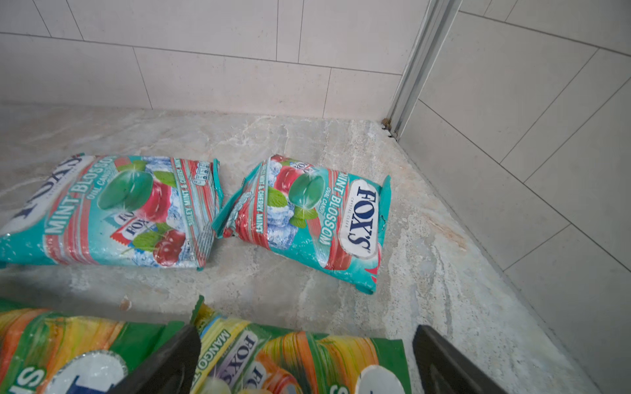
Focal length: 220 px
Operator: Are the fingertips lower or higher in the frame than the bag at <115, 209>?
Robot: lower
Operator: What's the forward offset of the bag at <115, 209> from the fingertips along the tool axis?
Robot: about 100 millimeters
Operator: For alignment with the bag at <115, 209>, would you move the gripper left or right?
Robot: left
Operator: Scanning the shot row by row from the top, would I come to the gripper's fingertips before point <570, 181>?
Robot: no
